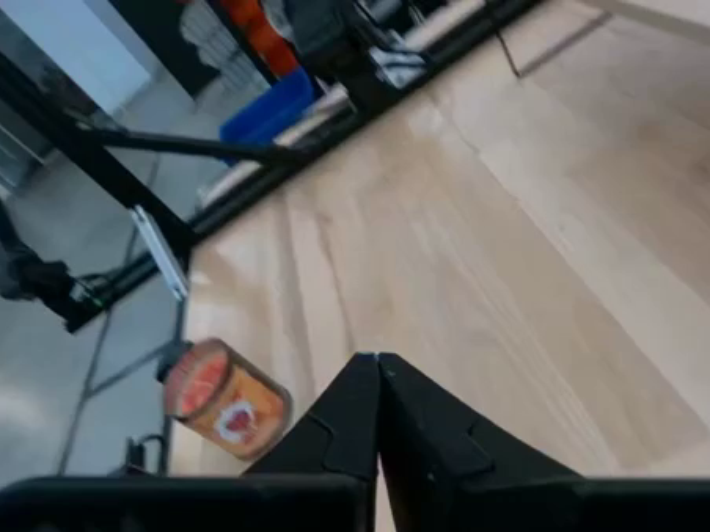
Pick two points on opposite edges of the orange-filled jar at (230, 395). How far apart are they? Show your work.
Real size ≈ 7.0 cm
Edges: (201, 434), (254, 365)
Apparent size = √((254 − 201)² + (434 − 365)²) = 87 px
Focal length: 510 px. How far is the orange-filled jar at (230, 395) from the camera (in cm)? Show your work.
Distance from the camera = focal length × real size ÷ apparent size = 510 × 7.0 ÷ 87 = 41.0 cm
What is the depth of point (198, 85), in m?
4.10
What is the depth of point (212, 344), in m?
0.45
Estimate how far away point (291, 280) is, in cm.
59.8
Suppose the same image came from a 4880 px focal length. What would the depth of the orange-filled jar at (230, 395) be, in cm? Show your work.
Distance from the camera = focal length × real size ÷ apparent size = 4880 × 7.0 ÷ 87 = 392.6 cm
